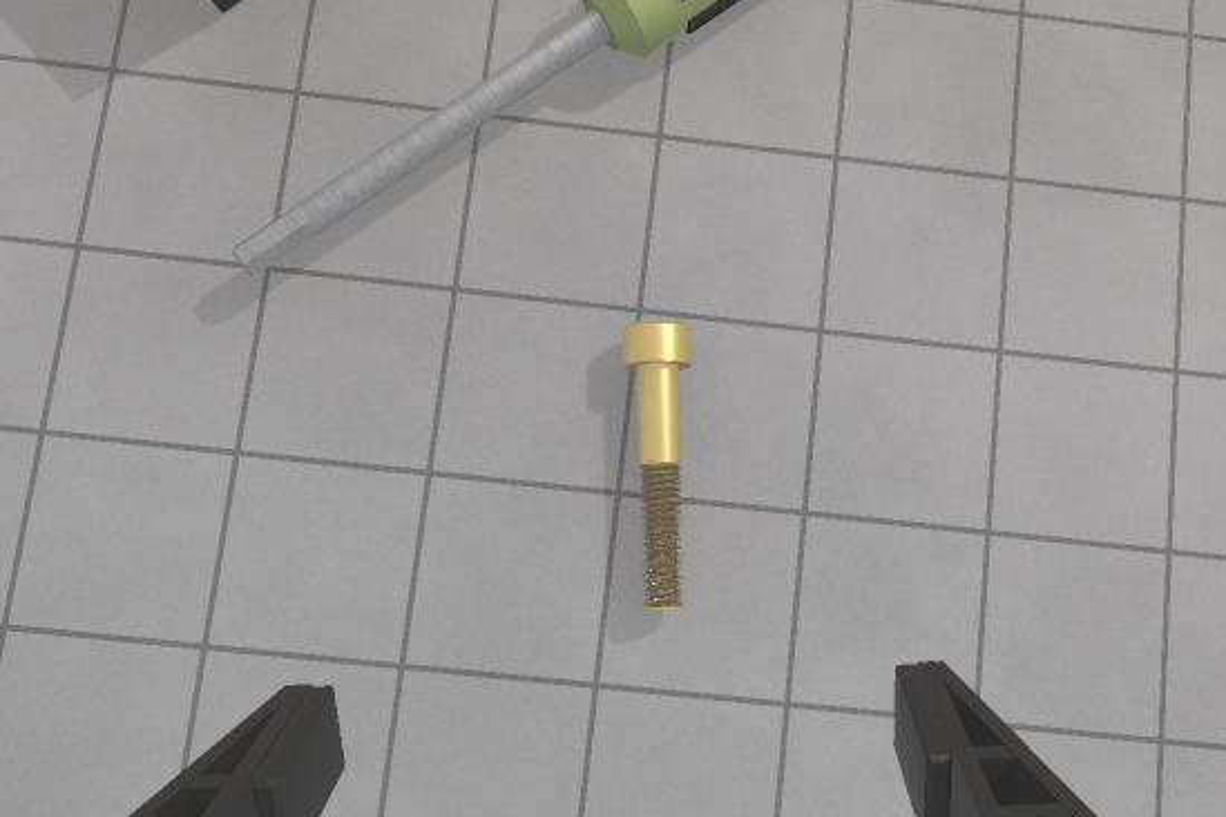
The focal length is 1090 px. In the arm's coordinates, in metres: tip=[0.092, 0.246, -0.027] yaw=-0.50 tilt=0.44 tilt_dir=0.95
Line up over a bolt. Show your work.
Bolt: at (659, 447)
Spot straight below the gripper: (626, 675)
Gap right in the image ~ 0.005 m
Gap up in the image ~ 0.030 m
Image right, in the arm's axes = (cos(yaw), sin(yaw)) = (cos(-0.50), sin(-0.50)) = (0.878, -0.479)
Image up, in the arm's axes = (-sin(yaw), cos(yaw)) = (0.479, 0.878)
Move = gap right * image right + gap up * image up = 0.005 * (0.878, -0.479) + 0.030 * (0.479, 0.878) = (0.019, 0.024) m
New position = tip + move = (0.092, 0.246) + (0.019, 0.024) = (0.111, 0.270) m
Length of the move = sqrt(0.019**2 + 0.024**2) = 0.031 m
Lined up already (within 0.02 m)? 0.031 >= 0.02, so no
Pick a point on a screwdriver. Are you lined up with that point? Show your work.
Screwdriver: at (621, 14)
Spot straight below the gripper: (626, 675)
Gap right in the image ~ 0.003 m
Gap up in the image ~ 0.089 m
Image right, in the arm's axes = (cos(yaw), sin(yaw)) = (cos(-0.50), sin(-0.50)) = (0.878, -0.479)
Image up, in the arm's axes = (-sin(yaw), cos(yaw)) = (0.479, 0.878)
Move = gap right * image right + gap up * image up = 0.003 * (0.878, -0.479) + 0.089 * (0.479, 0.878) = (0.045, 0.077) m
New position = tip + move = (0.092, 0.246) + (0.045, 0.077) = (0.137, 0.323) m
Length of the move = sqrt(0.045**2 + 0.077**2) = 0.089 m
Lined up (within 0.02 m)? 0.089 >= 0.02, so no
